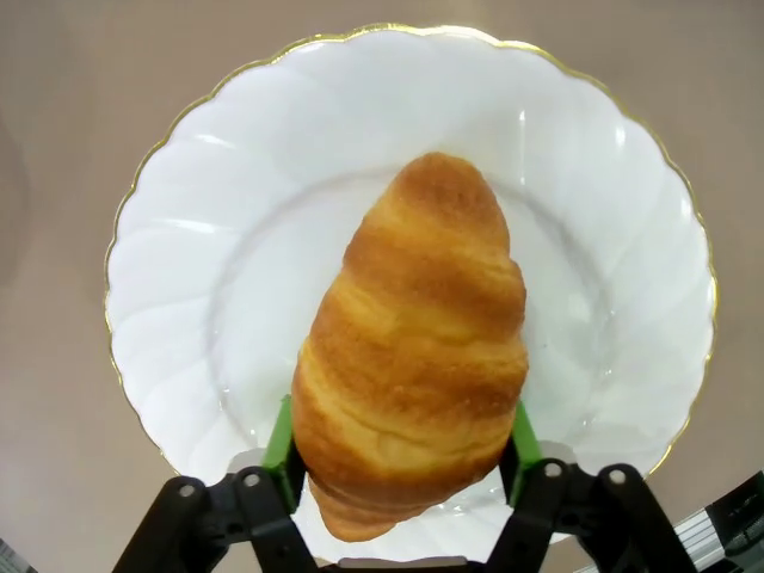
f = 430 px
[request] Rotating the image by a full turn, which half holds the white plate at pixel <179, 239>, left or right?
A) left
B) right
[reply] A
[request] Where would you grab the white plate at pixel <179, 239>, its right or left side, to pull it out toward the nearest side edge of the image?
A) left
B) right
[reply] A
